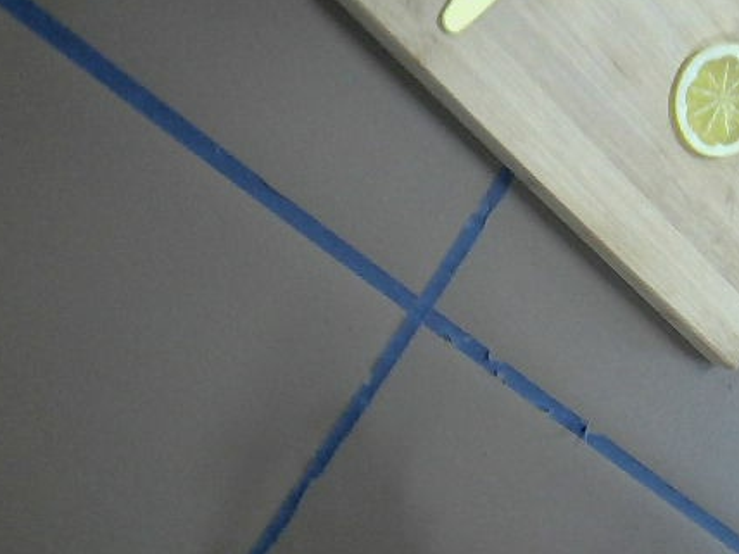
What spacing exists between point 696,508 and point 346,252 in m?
0.280

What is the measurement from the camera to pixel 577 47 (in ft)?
1.332

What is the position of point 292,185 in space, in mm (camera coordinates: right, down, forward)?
(-36, -43, 383)

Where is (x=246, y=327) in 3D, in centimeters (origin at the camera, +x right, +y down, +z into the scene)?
(-5.9, 2.4, 38.4)

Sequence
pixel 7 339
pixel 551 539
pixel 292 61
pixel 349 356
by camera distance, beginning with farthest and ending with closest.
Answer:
pixel 551 539, pixel 349 356, pixel 292 61, pixel 7 339

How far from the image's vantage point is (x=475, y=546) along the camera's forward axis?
439 mm

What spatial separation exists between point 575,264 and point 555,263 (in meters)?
0.013

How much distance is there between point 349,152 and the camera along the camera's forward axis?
15.36 inches

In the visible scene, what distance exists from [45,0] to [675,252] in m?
0.335

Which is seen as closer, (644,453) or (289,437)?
(289,437)

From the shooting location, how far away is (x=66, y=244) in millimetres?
354

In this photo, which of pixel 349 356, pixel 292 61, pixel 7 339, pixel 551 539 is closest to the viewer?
pixel 7 339

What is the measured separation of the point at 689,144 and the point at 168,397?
11.83 inches

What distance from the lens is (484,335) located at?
0.426 meters

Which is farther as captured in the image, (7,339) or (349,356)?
(349,356)

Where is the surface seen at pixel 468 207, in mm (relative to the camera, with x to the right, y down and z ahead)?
(51, -35, 414)

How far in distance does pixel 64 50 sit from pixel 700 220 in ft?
1.093

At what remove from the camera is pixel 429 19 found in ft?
1.244

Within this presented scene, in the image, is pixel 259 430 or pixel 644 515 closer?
pixel 259 430

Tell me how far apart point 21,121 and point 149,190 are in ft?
0.190

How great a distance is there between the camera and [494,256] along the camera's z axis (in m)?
0.422

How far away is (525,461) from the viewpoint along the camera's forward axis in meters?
0.443

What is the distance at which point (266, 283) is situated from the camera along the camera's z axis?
384mm
